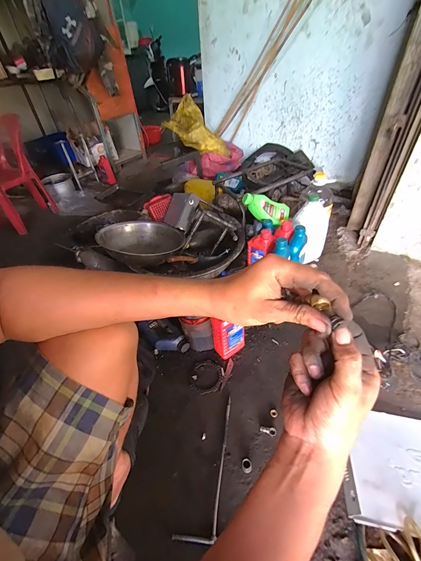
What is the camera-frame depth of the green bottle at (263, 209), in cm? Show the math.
Edges: (242, 198), (288, 219)
Actual size across the view ≈ 23.0 cm
Apparent size = √((288 − 242)² + (219 − 198)²) = 51 px
Focal length ≈ 250 px
Depth = focal length × actual size ÷ apparent size = 250 × 23.0 ÷ 51 = 112.7 cm
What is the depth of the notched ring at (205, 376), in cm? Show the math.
Edges: (207, 359), (207, 393)
Actual size across the view ≈ 11.2 cm
Apparent size = 393 − 359 = 34 px
Depth = focal length × actual size ÷ apparent size = 250 × 11.2 ÷ 34 = 82.4 cm
